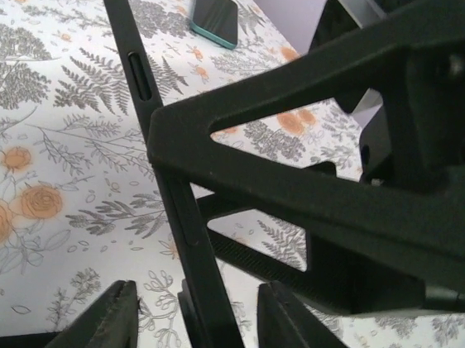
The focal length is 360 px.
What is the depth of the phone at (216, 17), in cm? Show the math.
Actual size ≈ 6.8 cm
Edge pixels: (194, 6), (237, 27)
Apparent size = √((237 - 194)² + (27 - 6)²) = 48 px
Distance = focal length × actual size / apparent size = 360 × 6.8 / 48 = 51.0 cm
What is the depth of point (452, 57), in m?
0.077
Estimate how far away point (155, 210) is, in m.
0.283
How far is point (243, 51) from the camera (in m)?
0.506
